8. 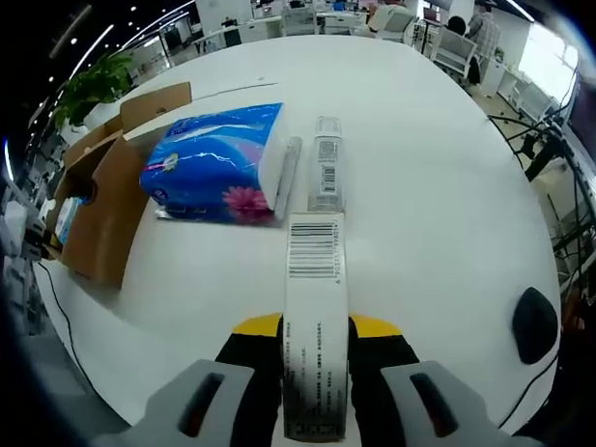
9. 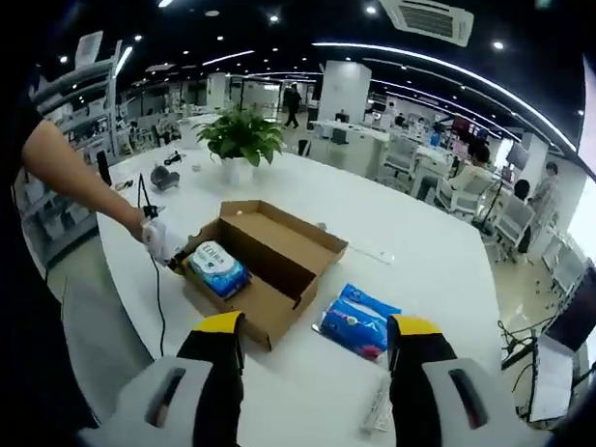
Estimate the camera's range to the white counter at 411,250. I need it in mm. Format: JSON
{"value_mm": 600}
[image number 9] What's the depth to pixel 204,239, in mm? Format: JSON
{"value_mm": 459}
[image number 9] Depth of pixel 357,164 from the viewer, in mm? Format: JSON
{"value_mm": 3121}
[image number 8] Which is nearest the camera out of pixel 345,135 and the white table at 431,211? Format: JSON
{"value": "white table at 431,211"}
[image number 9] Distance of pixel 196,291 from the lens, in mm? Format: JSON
{"value_mm": 405}
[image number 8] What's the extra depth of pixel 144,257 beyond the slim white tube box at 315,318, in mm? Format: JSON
{"value_mm": 90}
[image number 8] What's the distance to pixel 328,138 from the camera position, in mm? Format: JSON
{"value_mm": 174}
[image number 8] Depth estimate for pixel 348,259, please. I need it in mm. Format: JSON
{"value_mm": 153}
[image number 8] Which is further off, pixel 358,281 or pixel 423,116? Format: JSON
{"value": "pixel 423,116"}
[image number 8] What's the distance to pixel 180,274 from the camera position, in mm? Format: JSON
{"value_mm": 161}
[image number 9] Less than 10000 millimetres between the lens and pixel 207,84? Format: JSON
{"value": true}
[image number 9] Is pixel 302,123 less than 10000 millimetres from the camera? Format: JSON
{"value": true}
